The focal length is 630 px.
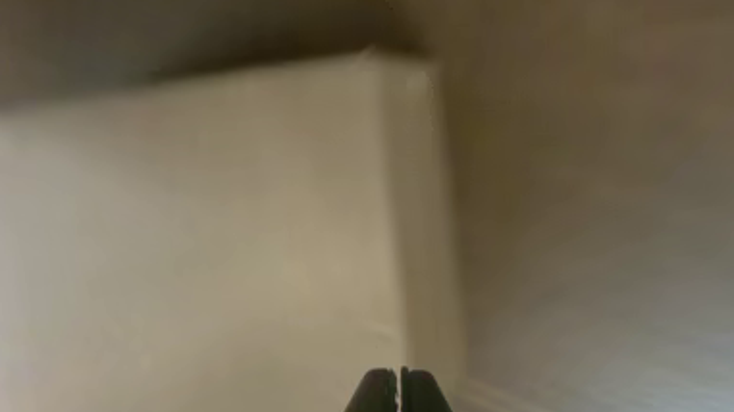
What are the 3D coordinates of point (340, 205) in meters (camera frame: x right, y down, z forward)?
(-0.008, -0.001, 0.198)

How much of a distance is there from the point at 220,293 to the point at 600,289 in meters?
0.166

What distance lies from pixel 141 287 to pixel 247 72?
0.427 feet

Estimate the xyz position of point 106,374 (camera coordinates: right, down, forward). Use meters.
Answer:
(-0.094, 0.061, 0.236)

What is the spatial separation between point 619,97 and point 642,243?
6.5cm

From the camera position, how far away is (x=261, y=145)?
20.3 centimetres

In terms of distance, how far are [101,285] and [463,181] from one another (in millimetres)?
156

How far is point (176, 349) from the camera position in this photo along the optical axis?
0.739ft

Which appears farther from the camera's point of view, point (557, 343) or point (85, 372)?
point (557, 343)

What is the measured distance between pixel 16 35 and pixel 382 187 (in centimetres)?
27.0

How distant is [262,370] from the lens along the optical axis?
0.709 feet

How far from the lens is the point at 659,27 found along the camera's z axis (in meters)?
0.253

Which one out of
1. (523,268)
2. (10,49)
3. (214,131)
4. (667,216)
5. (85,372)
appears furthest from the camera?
(10,49)

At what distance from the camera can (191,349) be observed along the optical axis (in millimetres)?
223

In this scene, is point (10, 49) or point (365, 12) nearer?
point (365, 12)

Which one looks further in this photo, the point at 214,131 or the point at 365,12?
the point at 365,12

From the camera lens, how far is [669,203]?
0.263 m

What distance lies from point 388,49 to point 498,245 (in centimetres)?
10.5

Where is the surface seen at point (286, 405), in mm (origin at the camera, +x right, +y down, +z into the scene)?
(-27, 67, 215)

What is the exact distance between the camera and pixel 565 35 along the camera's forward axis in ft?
0.869

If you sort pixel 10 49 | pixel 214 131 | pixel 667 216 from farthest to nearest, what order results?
pixel 10 49 > pixel 667 216 > pixel 214 131

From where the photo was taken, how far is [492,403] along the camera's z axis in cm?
30.1

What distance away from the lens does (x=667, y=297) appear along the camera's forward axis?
0.269 metres
